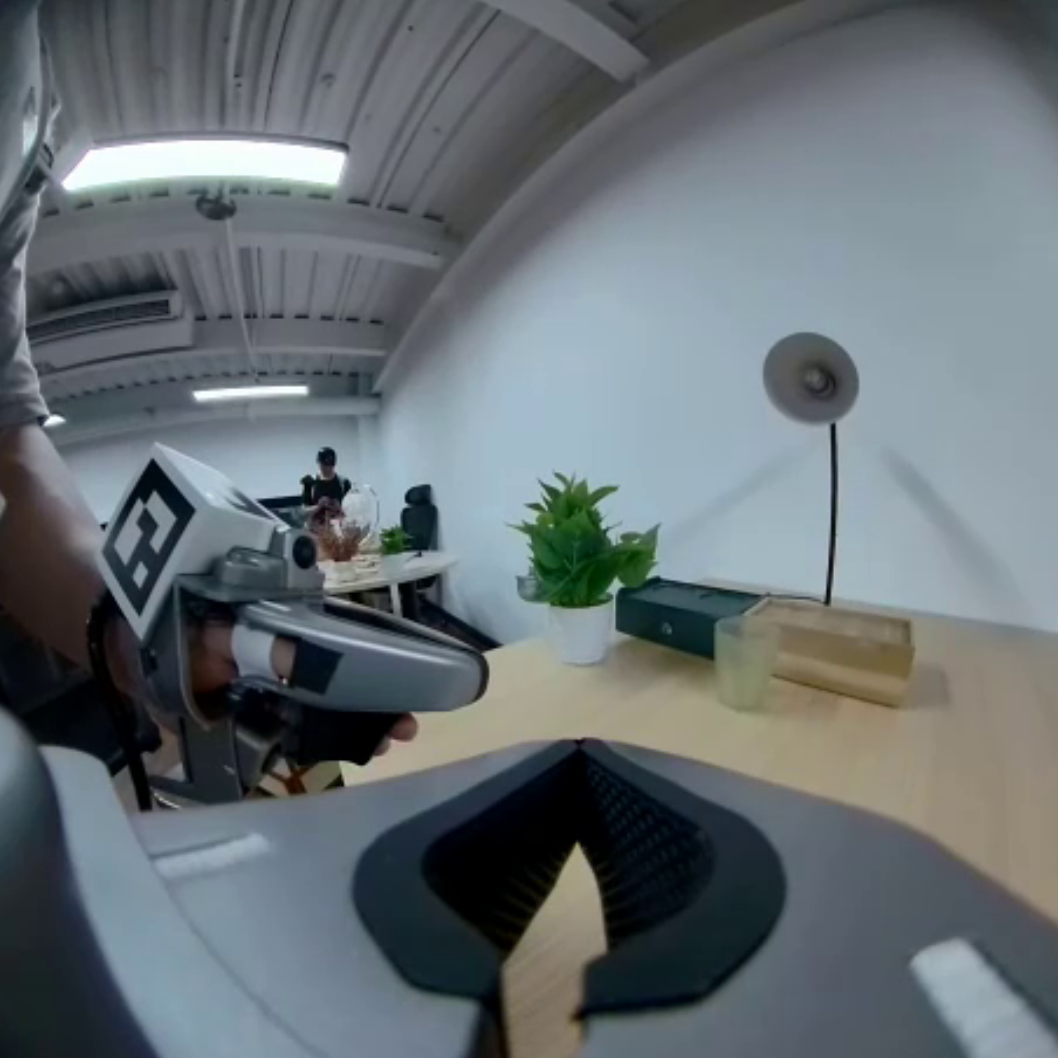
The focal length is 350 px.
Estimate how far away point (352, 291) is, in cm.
220.2
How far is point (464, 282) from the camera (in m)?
1.812
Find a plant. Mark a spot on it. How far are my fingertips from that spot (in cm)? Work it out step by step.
Where the fingertips would meet: at (559, 739), depth: about 10.7 cm
Plant: at (576, 558), depth: about 48.6 cm
Forward = object depth - fingertip depth = 48.6 - 10.7 = 37.9 cm
Right of the fingertips: about 0.1 cm
Down from the fingertips: about -7.4 cm
Distance = sqrt(forward^2 + right^2 + down^2) = sqrt(37.9^2 + 0.1^2 + (-7.4)^2) = 38.6 cm
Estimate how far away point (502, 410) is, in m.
1.697
